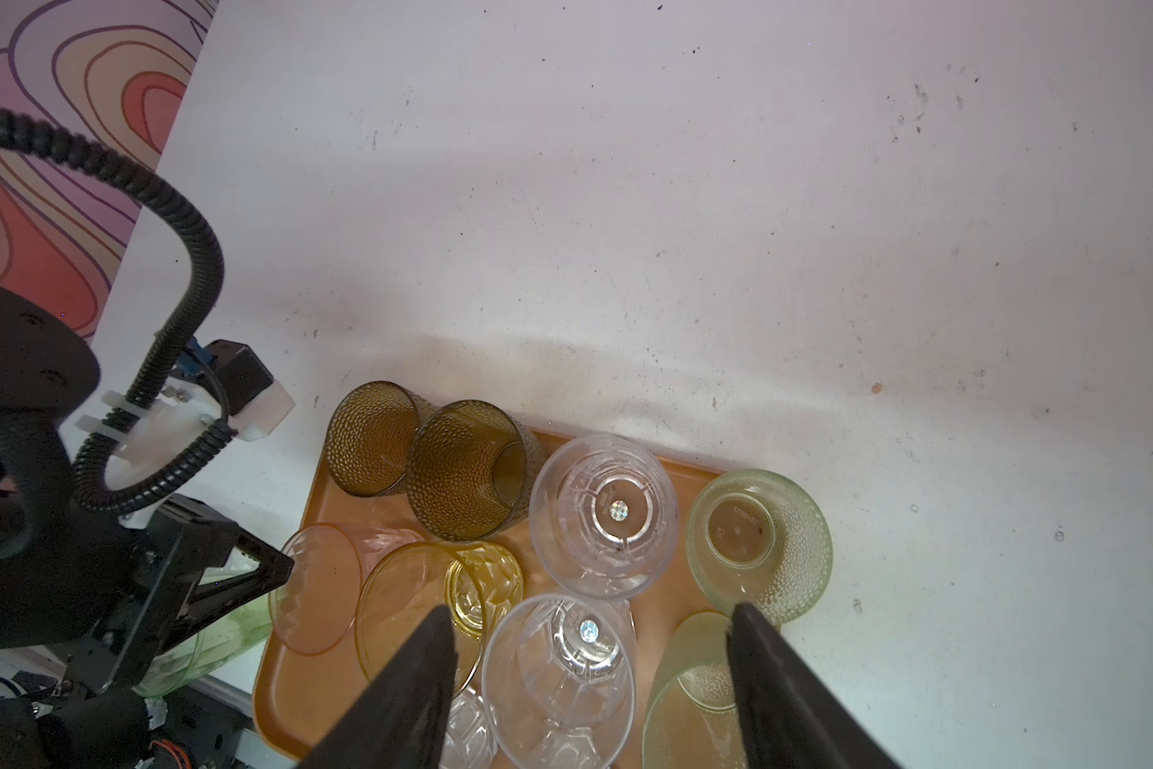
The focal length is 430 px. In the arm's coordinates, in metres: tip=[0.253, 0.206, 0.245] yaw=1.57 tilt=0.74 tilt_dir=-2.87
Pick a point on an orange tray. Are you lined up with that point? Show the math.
Orange tray: pixel (308, 690)
Going straight down, the gripper lands at: (654, 539)
Gap right in the picture ≈ -0.283 m
Gap up in the picture ≈ -0.114 m
Picture right, in the arm's axes = (cos(yaw), sin(yaw)) = (cos(1.57), sin(1.57)) = (0.001, 1.000)
Picture up, in the arm's axes = (-sin(yaw), cos(yaw)) = (-1.000, 0.001)
Move = gap right × picture right + gap up × picture up = -0.283 × (0.001, 1.000) + (-0.114) × (-1.000, 0.001) = (0.114, -0.283) m
New position = tip + move = (0.253, 0.206) + (0.114, -0.283) = (0.367, -0.077) m
Length of the move = √(0.114² + (-0.283)²) = 0.305 m
Lined up (within 0.02 m)? 0.305 ≥ 0.02, so no
